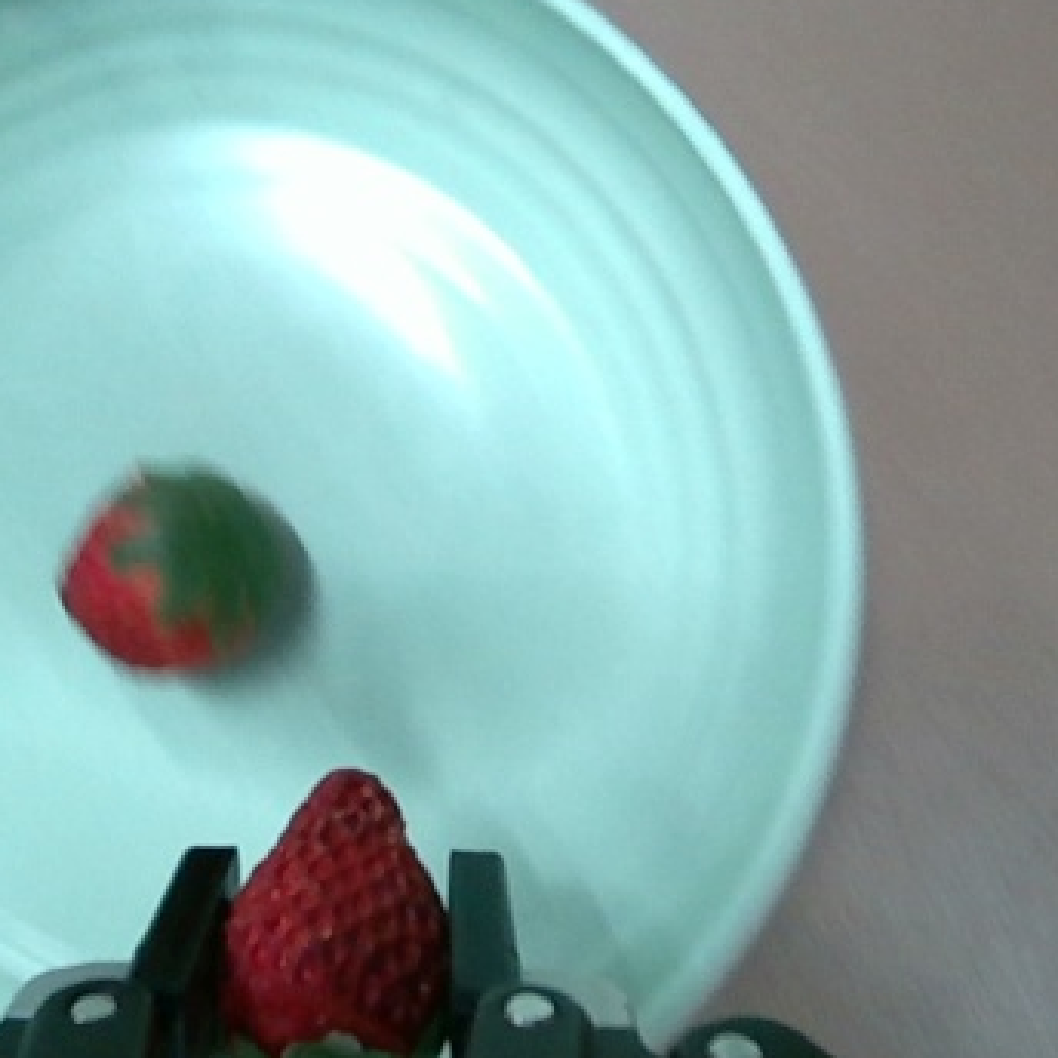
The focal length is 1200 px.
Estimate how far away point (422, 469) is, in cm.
19.3
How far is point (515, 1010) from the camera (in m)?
0.12
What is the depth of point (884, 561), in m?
0.19
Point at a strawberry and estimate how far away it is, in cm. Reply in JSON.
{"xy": [333, 930], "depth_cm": 13.2}
